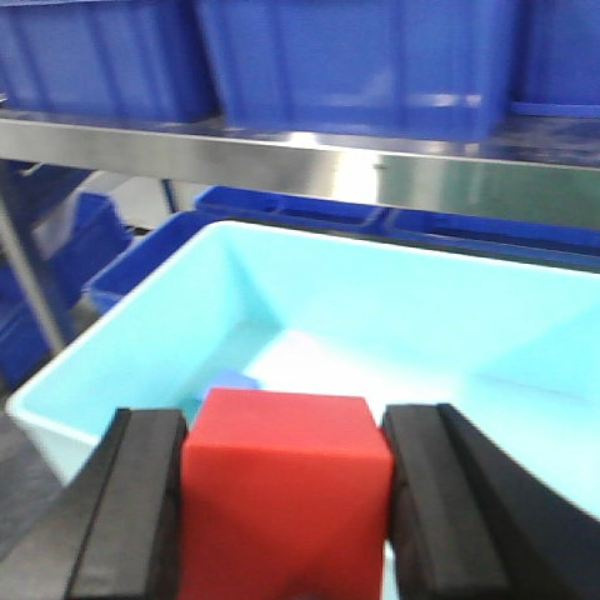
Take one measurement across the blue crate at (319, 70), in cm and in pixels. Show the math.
True size ≈ 32.6 cm
Opposite edges: (214, 70), (510, 70)
Size in the image = 510 − 214 = 296 px
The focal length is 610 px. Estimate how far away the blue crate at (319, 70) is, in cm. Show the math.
Depth = focal length × true size / size in the image = 610 × 32.6 / 296 = 67.2 cm
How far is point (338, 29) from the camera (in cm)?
63.5
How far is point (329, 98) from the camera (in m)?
0.681
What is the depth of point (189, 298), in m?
0.490
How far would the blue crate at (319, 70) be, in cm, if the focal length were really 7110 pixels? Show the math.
Depth = focal length × true size / size in the image = 7110 × 32.6 / 296 = 783.1 cm
